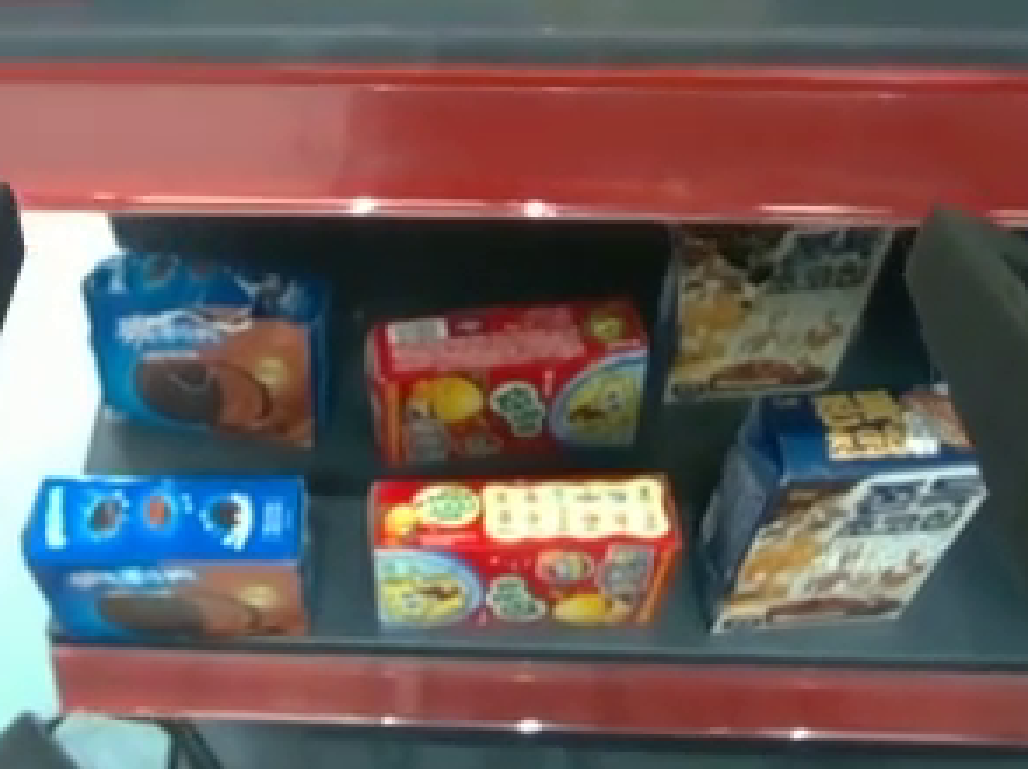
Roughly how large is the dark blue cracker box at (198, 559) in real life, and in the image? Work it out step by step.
True size ~ 12.7 cm
Edges: (26, 559), (305, 559)
Size in the image = 305 - 26 = 279 px
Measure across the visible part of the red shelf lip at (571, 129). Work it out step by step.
True size ~ 3.8 cm
Edges: (570, 215), (572, 68)
Size in the image = sqrt((572 - 570)**2 + (215 - 68)**2) = 147 px
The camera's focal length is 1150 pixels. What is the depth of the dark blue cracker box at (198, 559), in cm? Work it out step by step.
Depth = focal length * true size / size in the image = 1150 * 12.7 / 279 = 52.3 cm
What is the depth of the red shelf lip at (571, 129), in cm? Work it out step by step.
Depth = focal length * true size / size in the image = 1150 * 3.8 / 147 = 29.7 cm
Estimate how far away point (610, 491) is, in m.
0.53
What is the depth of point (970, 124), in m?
0.28
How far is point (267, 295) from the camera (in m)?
0.59
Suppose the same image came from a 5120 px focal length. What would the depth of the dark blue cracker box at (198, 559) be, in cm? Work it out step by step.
Depth = focal length * true size / size in the image = 5120 * 12.7 / 279 = 233.1 cm
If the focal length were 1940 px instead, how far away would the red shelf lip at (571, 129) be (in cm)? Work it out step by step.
Depth = focal length * true size / size in the image = 1940 * 3.8 / 147 = 50.1 cm
